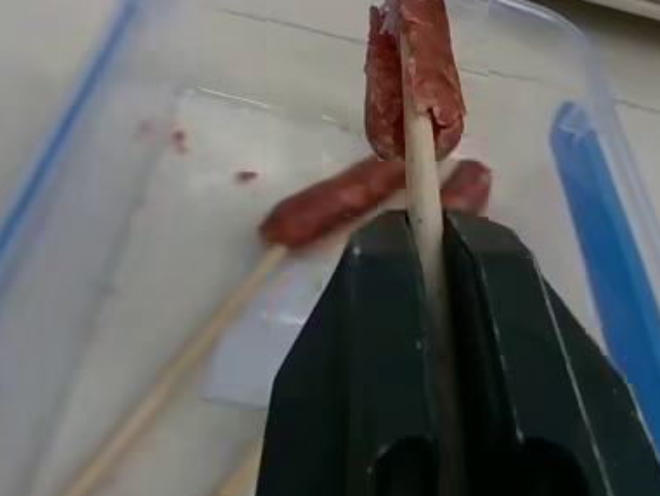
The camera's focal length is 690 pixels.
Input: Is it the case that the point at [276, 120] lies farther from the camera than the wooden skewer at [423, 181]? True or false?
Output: true
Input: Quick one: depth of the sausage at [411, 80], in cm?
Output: That's 11.5 cm.
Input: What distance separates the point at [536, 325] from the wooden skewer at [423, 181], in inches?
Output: About 1.4 in.
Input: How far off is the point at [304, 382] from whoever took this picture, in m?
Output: Close to 0.068 m.
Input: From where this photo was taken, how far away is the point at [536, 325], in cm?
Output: Its depth is about 6.8 cm.
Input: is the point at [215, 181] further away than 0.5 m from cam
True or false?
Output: false
